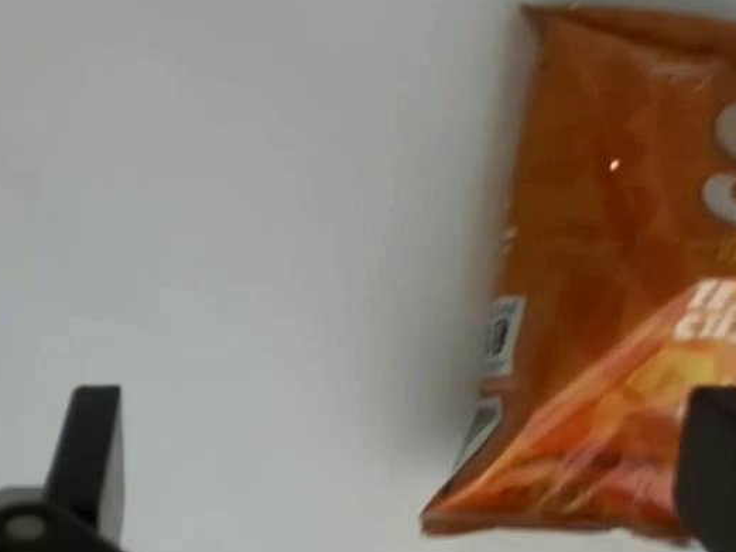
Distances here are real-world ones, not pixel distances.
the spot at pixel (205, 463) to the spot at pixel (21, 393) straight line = 5.6 cm
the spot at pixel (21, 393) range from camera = 28.0 cm
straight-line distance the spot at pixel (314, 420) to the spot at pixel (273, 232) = 5.5 cm
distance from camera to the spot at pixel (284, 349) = 29.3 cm
